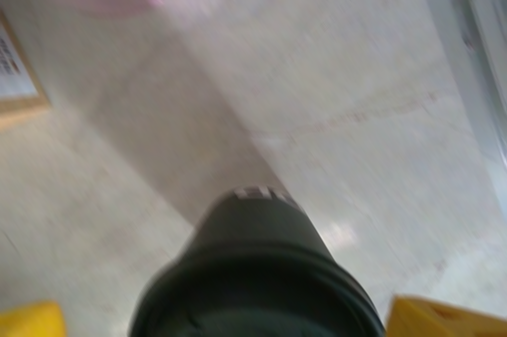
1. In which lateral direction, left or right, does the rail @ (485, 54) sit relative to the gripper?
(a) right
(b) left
(a)
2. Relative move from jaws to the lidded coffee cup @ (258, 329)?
0.010 m to the right, then 0.005 m down, then 0.001 m forward.
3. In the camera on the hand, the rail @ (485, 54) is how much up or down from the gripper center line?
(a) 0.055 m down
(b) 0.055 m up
(b)
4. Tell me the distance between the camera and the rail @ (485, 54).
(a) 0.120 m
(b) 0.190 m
(b)
